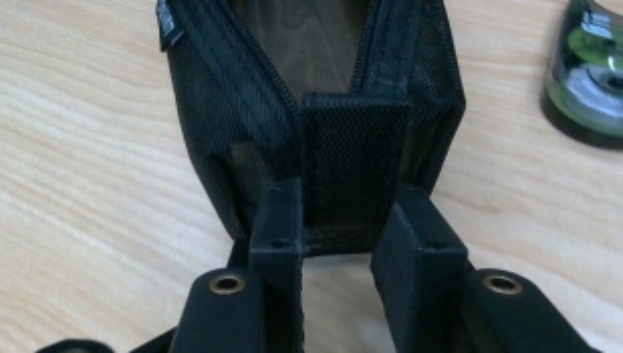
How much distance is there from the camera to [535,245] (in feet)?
0.483

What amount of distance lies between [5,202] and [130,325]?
80mm

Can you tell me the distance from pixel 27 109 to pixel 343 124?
0.187 metres

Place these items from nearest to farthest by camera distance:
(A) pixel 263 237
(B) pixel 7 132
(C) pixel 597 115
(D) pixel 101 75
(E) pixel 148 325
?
(A) pixel 263 237
(E) pixel 148 325
(C) pixel 597 115
(B) pixel 7 132
(D) pixel 101 75

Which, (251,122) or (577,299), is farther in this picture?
(577,299)

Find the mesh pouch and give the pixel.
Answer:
(311,85)

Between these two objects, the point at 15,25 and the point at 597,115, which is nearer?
the point at 597,115

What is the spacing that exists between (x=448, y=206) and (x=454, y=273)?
8.7 cm

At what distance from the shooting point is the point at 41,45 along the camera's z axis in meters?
0.234

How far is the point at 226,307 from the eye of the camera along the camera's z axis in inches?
2.54

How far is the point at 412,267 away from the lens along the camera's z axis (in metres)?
0.075

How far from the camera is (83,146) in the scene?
0.605 feet

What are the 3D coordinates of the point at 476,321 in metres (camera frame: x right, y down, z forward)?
(0.025, 0.022, 0.066)

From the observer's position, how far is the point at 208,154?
0.101 m

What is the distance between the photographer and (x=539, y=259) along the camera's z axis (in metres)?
0.144

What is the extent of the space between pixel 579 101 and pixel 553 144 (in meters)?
0.018

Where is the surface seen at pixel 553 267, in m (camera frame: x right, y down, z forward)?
(0.078, 0.029, 0.142)

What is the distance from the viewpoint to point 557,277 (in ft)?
0.458
